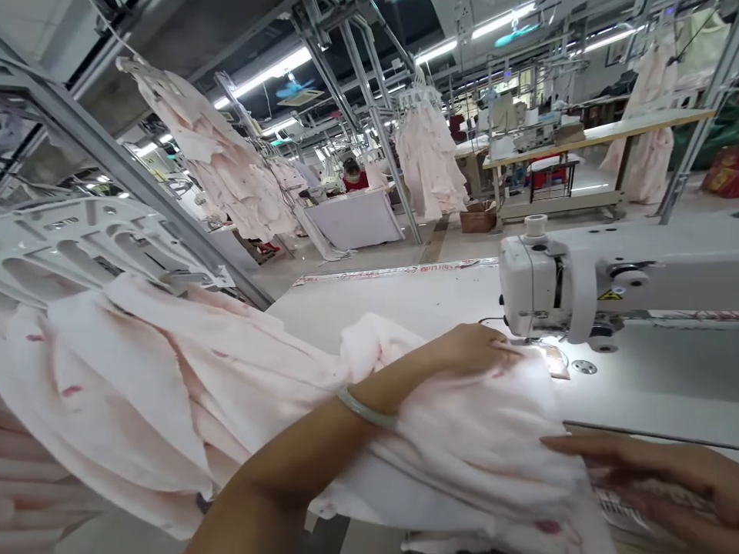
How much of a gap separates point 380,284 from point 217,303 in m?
0.376

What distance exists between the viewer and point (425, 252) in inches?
92.77

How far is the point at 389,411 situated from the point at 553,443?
0.446ft

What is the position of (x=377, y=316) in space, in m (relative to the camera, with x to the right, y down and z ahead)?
(0.014, 0.096, 0.442)

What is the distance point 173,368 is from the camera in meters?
0.271

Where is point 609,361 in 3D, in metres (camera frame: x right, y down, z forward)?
(0.292, 0.136, 0.291)

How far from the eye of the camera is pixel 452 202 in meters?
2.277

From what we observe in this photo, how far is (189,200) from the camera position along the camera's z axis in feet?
13.664

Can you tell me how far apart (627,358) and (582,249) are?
0.904ft

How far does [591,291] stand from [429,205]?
2.283 metres

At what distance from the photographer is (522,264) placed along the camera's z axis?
19.9cm

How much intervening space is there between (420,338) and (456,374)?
82mm

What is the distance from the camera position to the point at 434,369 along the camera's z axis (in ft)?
0.836

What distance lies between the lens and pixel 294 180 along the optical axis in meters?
2.618

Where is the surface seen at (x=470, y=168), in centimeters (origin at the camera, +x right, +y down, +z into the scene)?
(130.9, -184.8, 307.5)

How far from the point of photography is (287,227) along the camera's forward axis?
107.42 inches

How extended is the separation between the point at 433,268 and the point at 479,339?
356 mm

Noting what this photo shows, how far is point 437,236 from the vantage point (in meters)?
2.591
